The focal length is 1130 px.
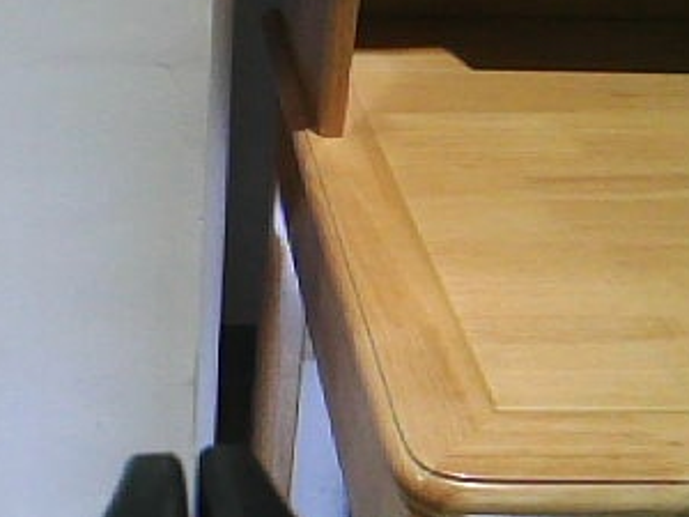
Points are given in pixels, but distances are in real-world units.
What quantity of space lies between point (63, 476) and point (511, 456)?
39.7 centimetres

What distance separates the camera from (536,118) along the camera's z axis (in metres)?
0.72

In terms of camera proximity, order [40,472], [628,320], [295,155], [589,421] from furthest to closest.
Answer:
[40,472] > [295,155] > [628,320] > [589,421]

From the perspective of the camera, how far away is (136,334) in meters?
0.68

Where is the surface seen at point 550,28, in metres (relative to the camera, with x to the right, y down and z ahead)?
(0.148, -0.168, 0.866)

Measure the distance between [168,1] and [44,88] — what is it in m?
0.09

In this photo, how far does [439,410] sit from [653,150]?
11.66 inches

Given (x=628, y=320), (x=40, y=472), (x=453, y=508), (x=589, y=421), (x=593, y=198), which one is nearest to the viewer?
(x=453, y=508)

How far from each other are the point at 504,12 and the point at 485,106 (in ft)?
0.58

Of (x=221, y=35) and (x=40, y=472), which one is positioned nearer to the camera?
(x=221, y=35)

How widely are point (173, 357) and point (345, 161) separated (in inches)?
7.41

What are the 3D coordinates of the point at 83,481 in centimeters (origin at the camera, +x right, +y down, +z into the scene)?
(-17.3, 15.0, 74.9)

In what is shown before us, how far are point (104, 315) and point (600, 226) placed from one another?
0.924 feet

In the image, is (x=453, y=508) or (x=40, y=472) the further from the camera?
(x=40, y=472)

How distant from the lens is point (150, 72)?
63.1cm

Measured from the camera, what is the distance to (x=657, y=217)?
0.62 metres

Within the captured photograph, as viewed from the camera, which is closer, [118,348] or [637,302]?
[637,302]

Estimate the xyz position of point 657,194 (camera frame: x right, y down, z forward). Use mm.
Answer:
(165, -34, 642)

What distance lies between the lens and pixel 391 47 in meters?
0.81

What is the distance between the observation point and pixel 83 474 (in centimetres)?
74.5

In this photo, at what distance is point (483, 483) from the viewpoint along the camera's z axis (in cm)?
42.8

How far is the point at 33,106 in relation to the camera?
63.3 cm

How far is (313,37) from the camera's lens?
0.68 m
